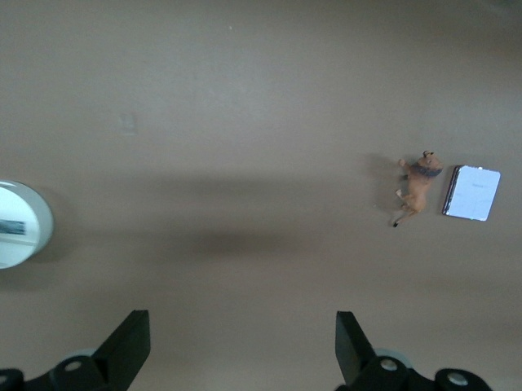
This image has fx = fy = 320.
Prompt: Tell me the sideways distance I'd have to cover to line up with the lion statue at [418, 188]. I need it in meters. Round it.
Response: right 0.24 meters

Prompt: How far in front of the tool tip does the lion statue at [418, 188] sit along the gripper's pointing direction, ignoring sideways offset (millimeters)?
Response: 308 millimeters

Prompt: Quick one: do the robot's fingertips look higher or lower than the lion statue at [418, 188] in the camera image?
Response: lower

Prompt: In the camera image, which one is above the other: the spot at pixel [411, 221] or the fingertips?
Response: the spot at pixel [411, 221]

